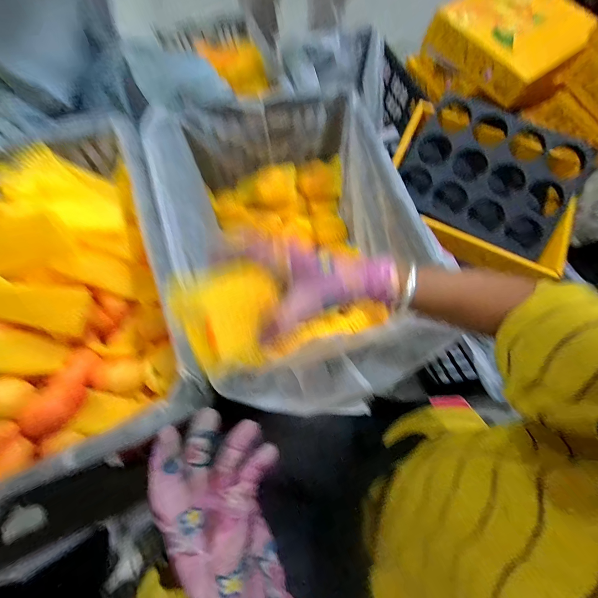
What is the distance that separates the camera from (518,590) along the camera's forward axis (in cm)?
17.1

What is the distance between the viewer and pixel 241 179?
2.117ft

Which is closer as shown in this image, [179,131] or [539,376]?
[539,376]

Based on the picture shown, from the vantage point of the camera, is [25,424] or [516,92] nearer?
[25,424]

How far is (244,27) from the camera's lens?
3.244ft

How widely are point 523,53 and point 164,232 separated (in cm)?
106.0

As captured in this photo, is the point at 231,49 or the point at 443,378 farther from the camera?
the point at 231,49

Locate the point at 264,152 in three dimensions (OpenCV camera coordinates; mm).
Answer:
(-73, -309, 606)

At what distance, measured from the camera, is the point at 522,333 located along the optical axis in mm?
249

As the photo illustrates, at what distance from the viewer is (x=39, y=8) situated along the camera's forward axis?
0.549 m

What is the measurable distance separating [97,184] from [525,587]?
2.171 ft

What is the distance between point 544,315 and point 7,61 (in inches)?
36.55

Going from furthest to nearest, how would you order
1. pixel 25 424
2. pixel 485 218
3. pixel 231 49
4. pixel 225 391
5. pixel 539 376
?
1. pixel 231 49
2. pixel 485 218
3. pixel 25 424
4. pixel 225 391
5. pixel 539 376

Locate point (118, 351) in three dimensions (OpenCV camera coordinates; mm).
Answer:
(-301, 87, 479)

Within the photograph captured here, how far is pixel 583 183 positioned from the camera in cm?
63.5

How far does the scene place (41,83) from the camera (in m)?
0.584

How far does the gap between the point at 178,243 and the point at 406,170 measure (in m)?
0.587

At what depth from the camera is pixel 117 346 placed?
48.2 cm

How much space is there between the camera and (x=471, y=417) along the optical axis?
438 millimetres

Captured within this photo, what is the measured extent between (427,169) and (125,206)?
0.641 meters

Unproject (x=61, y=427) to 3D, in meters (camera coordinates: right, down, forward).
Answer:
(-0.312, 0.168, 0.377)

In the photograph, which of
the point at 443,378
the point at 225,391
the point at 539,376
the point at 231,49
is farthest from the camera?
the point at 231,49

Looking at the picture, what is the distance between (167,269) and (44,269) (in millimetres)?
194
